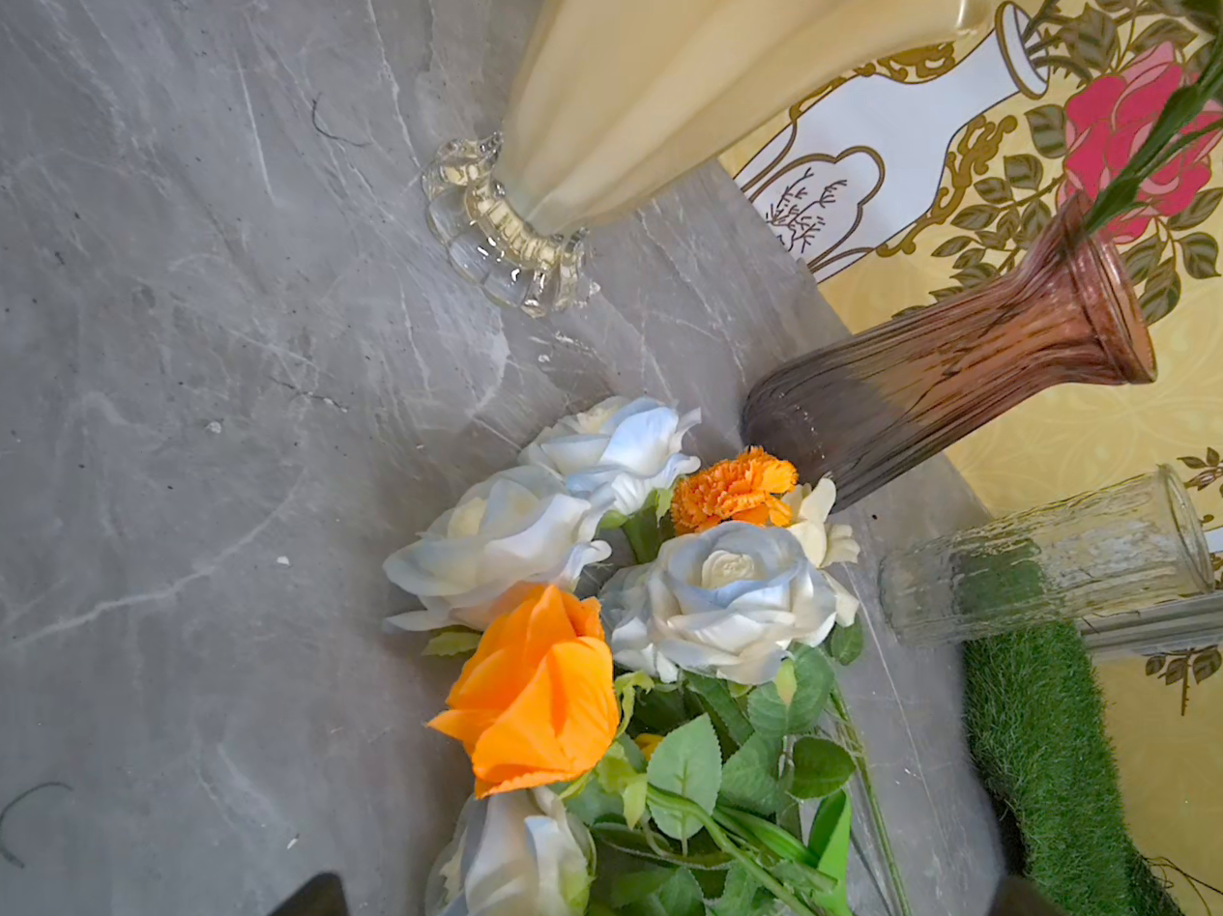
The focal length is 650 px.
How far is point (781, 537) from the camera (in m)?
0.272
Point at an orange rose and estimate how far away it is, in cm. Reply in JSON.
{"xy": [532, 710], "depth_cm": 20.0}
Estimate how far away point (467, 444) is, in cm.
30.1
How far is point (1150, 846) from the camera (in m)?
0.730
